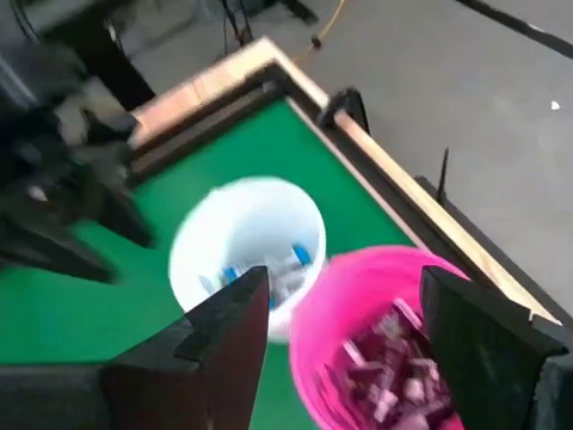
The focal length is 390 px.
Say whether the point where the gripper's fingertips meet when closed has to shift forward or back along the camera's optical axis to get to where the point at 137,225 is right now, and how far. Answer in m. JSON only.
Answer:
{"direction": "forward", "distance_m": 0.181}

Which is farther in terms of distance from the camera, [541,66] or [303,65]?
[303,65]

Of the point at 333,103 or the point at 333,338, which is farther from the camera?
the point at 333,103

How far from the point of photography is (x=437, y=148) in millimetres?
1525

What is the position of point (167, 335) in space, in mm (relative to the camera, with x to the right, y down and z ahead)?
(-20, 21, 68)

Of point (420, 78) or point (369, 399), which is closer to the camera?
point (369, 399)

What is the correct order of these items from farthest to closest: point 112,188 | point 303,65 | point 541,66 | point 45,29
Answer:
point 303,65, point 541,66, point 45,29, point 112,188

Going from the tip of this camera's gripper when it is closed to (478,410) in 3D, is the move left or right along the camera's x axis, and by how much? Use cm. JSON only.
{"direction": "right", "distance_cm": 2.0}

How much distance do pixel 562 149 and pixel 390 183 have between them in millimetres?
1265

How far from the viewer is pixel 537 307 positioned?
1.121 feet

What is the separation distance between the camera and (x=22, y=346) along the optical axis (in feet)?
1.72

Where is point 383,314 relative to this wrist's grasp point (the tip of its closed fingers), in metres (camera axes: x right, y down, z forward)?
(0.073, 0.075, 0.252)

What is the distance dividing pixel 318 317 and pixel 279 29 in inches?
91.82

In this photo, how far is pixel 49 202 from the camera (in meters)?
0.27

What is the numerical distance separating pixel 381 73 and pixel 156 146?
1510 millimetres

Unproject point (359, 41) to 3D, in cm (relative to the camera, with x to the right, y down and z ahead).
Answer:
(39.5, -92.8, 205.1)

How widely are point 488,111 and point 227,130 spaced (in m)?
1.34

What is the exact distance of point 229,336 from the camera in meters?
0.07

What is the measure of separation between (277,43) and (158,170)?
1882 mm

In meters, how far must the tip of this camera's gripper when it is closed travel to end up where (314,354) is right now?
0.23

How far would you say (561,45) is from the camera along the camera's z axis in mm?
1617

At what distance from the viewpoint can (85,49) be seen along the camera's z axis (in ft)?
2.60

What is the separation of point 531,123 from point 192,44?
1.99 metres

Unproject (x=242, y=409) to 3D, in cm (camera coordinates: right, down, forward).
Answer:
(-0.9, 4.0, 8.0)

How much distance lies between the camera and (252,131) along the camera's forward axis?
0.61 metres

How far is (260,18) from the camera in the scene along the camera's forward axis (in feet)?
8.08

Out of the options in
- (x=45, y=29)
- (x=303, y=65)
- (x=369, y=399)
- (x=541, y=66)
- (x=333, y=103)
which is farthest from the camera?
(x=303, y=65)
